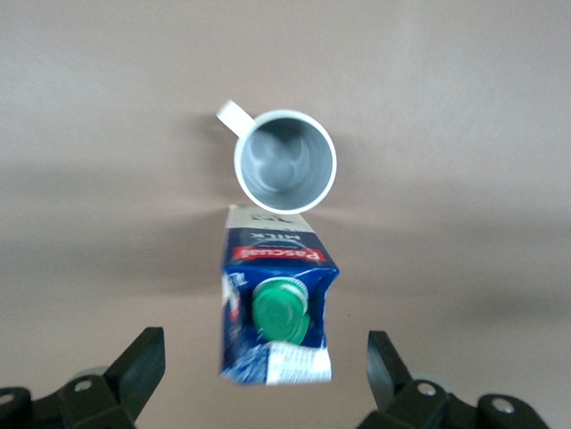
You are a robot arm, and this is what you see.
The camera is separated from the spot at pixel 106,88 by 33.5 centimetres.
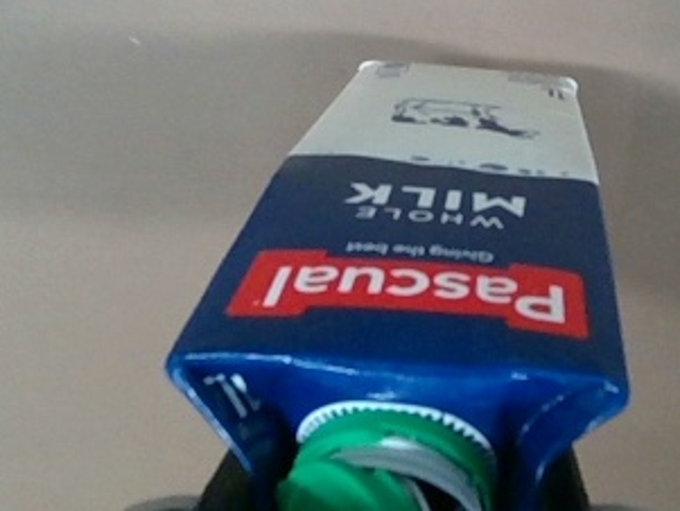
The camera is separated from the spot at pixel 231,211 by 40.6 centimetres.
